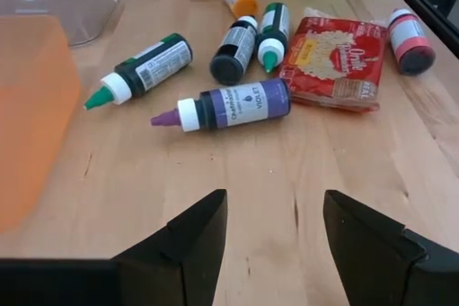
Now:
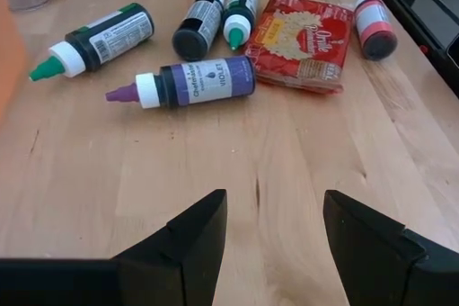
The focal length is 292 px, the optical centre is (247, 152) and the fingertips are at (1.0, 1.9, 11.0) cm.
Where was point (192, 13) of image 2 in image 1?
[228, 39]
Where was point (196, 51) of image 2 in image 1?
[232, 75]
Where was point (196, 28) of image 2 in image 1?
[232, 54]
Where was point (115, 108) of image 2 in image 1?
[159, 132]
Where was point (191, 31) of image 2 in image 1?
[228, 57]
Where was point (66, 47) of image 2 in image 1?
[115, 77]
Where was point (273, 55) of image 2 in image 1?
[307, 76]
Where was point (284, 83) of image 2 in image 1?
[319, 103]
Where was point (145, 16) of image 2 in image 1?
[185, 45]
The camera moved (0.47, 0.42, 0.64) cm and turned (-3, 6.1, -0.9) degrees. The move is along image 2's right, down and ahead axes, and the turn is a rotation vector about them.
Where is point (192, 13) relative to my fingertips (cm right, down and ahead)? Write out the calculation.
In image 1: (228, 39)
Lens distortion: small
Without the rotation = (228, 39) rotated by (3, -6.1, 0.9) degrees = (198, 19)
Disparity in x = 198 - 192 = 6 px, too small to triangulate
Estimated depth ~ 29.0 cm
Right of the camera = (x - centre x) * depth / focal length = (192 - 247) * 29.0 / 292 = -5.5 cm
Down from the camera = (y - centre y) * depth / focal length = (13 - 152) * 29.0 / 292 = -13.8 cm
Offset = (right, down, depth) - fingertips = (-5.5, -13.8, 29.0) - (1.0, 1.9, 11.0) = (-6.5, -15.7, 18.0) cm
Would the fingertips close on that exact spot? no
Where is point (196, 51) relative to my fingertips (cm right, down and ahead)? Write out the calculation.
In image 1: (232, 75)
Lens distortion: small
Without the rotation = (232, 75) rotated by (3, -6.1, 0.9) degrees = (201, 57)
Disparity in y = 57 - 51 = 6 px, too small to triangulate
Estimated depth ~ 28.1 cm
Right of the camera = (x - centre x) * depth / focal length = (196 - 247) * 28.1 / 292 = -4.9 cm
Down from the camera = (y - centre y) * depth / focal length = (51 - 152) * 28.1 / 292 = -9.7 cm
Offset = (right, down, depth) - fingertips = (-4.9, -9.7, 28.1) - (1.0, 1.9, 11.0) = (-5.9, -11.6, 17.1) cm
Would the fingertips close on that exact spot? no
